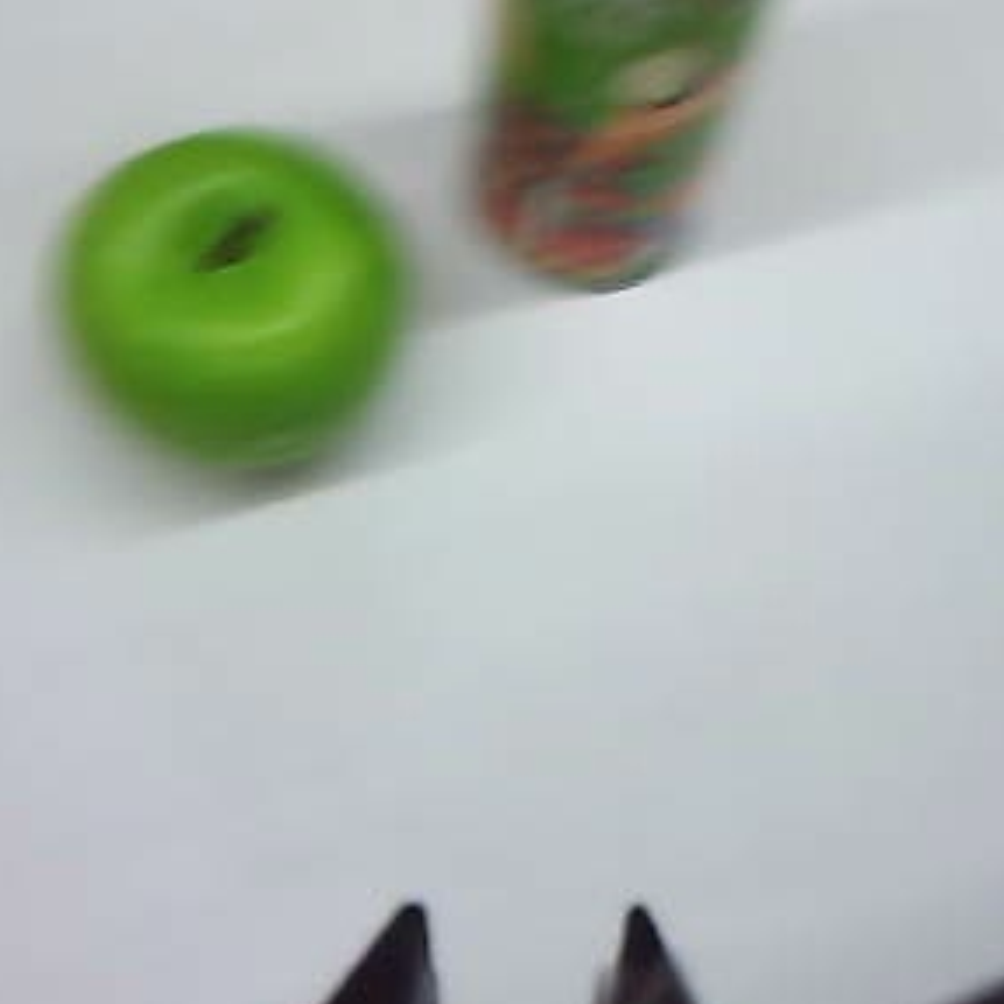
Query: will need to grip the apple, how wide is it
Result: About 7.7 centimetres
